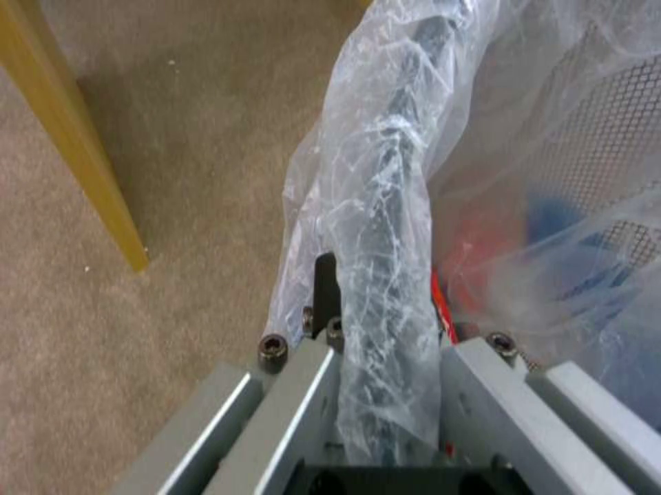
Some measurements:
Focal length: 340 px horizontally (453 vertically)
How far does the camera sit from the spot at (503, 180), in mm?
223
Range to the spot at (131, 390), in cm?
44.2
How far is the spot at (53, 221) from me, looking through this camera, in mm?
537
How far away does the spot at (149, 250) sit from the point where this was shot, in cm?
52.8
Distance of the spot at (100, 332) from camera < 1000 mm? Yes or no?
Yes
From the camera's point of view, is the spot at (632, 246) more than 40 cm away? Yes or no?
No
